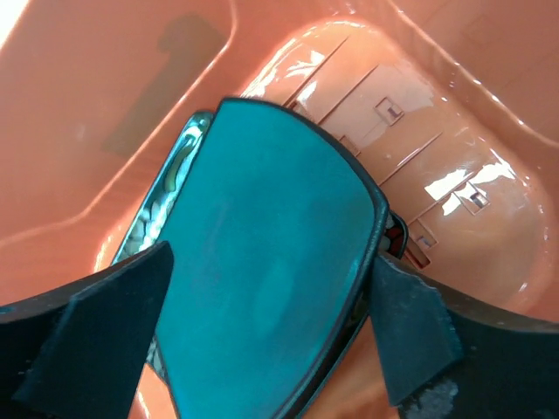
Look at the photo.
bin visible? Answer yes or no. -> Yes.
